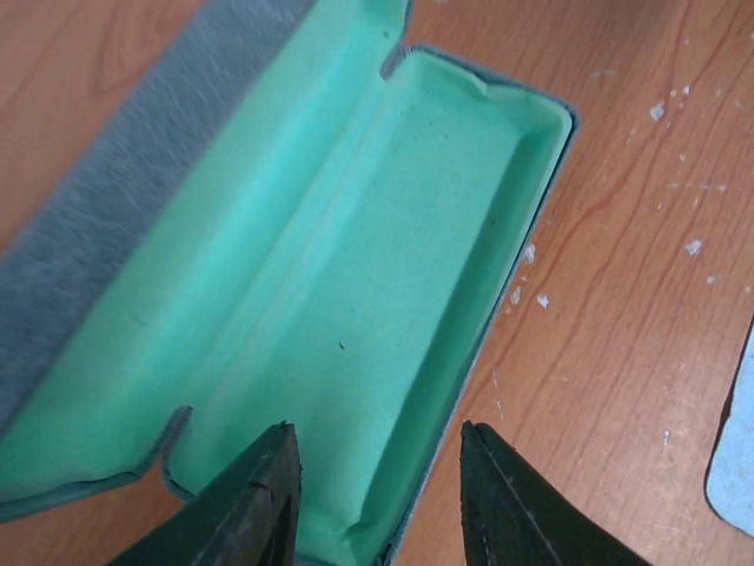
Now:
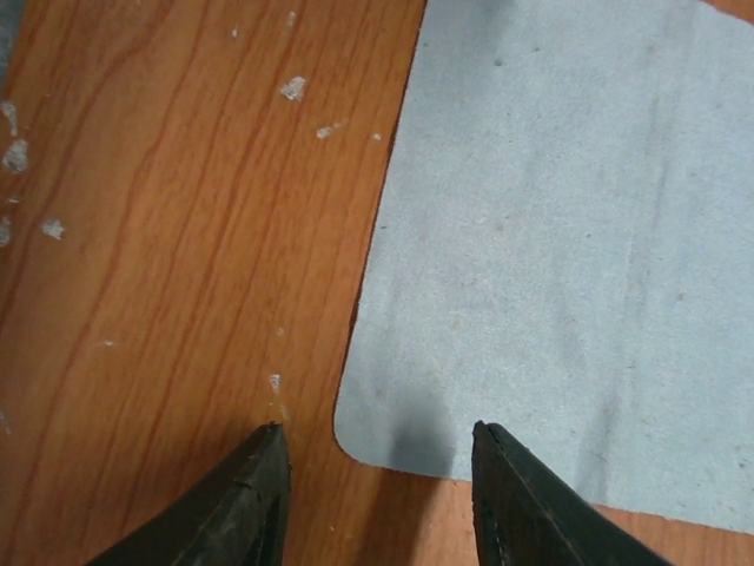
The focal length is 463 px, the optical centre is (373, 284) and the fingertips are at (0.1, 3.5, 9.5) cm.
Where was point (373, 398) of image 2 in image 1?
[737, 476]
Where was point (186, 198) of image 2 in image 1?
[621, 301]
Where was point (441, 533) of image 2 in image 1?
out of view
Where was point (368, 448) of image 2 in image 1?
[732, 513]
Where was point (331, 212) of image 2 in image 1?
[713, 332]
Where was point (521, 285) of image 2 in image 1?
out of view
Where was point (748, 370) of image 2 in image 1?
out of view
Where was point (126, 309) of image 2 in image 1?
[578, 361]
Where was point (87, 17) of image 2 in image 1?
[576, 182]
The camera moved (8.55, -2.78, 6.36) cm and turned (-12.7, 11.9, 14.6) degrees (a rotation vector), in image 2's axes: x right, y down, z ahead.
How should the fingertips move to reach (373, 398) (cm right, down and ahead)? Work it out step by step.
Match in image 1: (737, 476)
Lens distortion: small
Corrected for the turn = (737, 476) rotated by (12.7, -11.9, -14.6) degrees = (609, 280)
Shift in x = 609 - 373 = 236 px
Pixels from centre = 609 - 373 = 236 px
Depth = (focal length × move right - pixels from centre × move ahead) / shift = (463 × 8.55 - 236 × 6.36) / 236 = (3958.65 - 1500.96) / 236 = 2457.69 / 236 = 10.4 cm
Right of the camera = (x - centre x) × depth / focal length = (373 - 373) × 10.4 / 463 = 0.0 cm
Down from the camera = (y - centre y) × depth / focal length = (398 - 284) × 10.4 / 463 = 2.6 cm
From the fingertips = (right, down, depth) - fingertips = (0.0, 2.6, 10.4) - (0.1, 3.5, 9.5) = (-0.1, -0.9, 0.9) cm
Would closing now pinch that exact spot? maybe
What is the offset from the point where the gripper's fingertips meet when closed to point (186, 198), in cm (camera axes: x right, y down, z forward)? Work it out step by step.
Match in image 1: (621, 301)
Lens distortion: small
Corrected for the turn = (621, 301) rotated by (12.7, -11.9, -14.6) degrees = (498, 152)
Shift in x = 498 - 186 = 312 px
Pixels from centre = 498 - 373 = 125 px
Depth = (focal length × move right - pixels from centre × move ahead) / shift = (463 × 8.55 - 125 × 6.36) / 312 = (3958.65 - 795) / 312 = 3163.65 / 312 = 10.1 cm
Right of the camera = (x - centre x) × depth / focal length = (186 - 373) × 10.1 / 463 = -4.1 cm
Down from the camera = (y - centre y) × depth / focal length = (198 - 284) × 10.1 / 463 = -1.9 cm
From the fingertips = (right, down, depth) - fingertips = (-4.1, -1.9, 10.1) - (0.1, 3.5, 9.5) = (-4.2, -5.4, 0.6) cm
Would closing now pinch that exact spot? no
